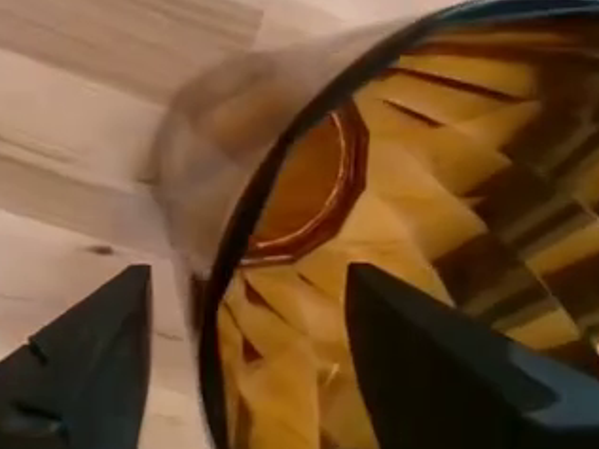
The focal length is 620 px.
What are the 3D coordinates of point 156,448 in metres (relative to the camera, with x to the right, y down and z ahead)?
(-0.050, 0.077, 0.211)

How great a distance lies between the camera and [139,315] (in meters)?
0.086

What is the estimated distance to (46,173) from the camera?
0.559ft

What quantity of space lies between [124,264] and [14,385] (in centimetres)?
13.0

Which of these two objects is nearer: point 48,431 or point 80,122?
point 48,431

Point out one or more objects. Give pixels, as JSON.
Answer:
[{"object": "cup", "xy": [472, 237]}]

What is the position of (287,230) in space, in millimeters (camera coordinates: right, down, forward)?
(-5, 2, 199)

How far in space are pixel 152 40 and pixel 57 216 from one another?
0.194ft

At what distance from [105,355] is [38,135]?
11.8 centimetres

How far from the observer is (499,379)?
0.230 ft

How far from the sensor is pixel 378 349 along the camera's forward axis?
9.4 centimetres

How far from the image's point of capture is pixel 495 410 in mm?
67

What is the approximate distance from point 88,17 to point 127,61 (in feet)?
0.054

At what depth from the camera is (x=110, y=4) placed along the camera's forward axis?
0.164 metres

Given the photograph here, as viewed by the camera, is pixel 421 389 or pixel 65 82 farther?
pixel 65 82

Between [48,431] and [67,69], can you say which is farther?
[67,69]

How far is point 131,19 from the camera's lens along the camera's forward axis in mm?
167

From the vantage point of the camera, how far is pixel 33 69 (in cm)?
16.1
